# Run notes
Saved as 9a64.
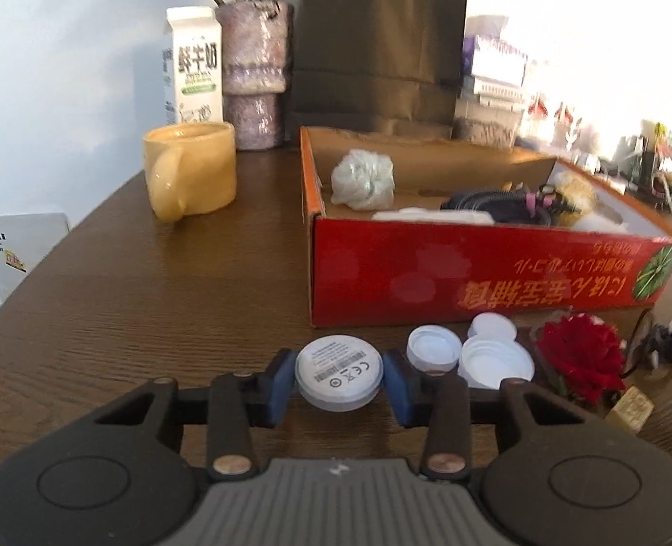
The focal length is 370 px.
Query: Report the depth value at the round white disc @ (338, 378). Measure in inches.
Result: around 5 inches
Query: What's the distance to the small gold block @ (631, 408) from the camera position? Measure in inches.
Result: around 6 inches
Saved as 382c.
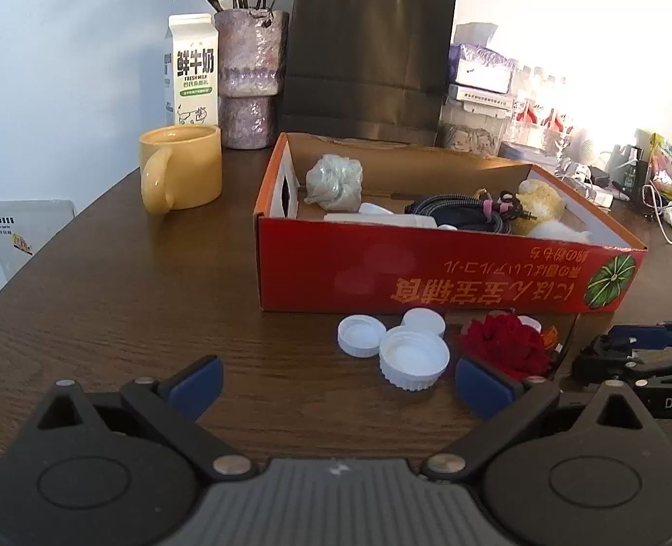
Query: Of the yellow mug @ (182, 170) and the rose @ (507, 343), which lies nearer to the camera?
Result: the rose
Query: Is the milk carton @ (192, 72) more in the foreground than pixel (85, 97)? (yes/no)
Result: yes
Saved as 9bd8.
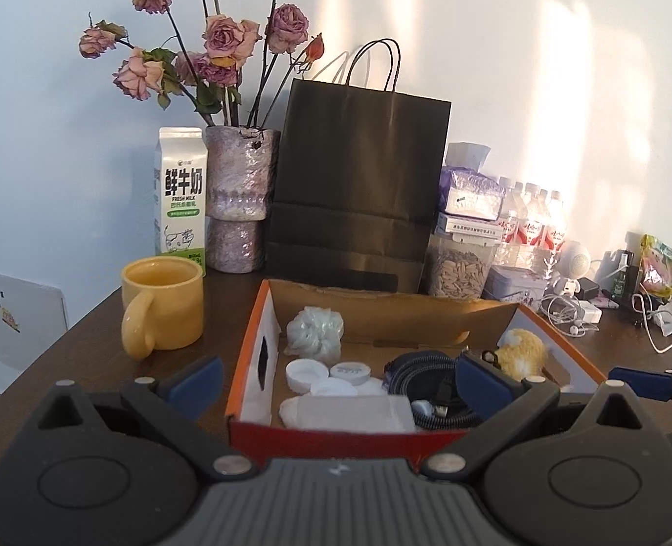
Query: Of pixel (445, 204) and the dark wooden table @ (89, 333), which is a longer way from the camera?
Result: pixel (445, 204)
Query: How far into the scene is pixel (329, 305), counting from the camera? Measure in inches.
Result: around 16 inches
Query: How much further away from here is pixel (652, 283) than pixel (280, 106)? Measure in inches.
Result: around 4 inches
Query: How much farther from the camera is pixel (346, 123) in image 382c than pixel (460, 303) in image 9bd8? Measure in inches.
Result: 5 inches
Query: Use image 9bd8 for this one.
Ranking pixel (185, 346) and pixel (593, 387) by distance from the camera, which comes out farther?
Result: pixel (185, 346)
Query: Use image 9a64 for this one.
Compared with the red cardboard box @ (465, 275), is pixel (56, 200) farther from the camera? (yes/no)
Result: yes
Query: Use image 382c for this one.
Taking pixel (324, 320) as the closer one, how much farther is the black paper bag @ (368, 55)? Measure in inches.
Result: around 10 inches
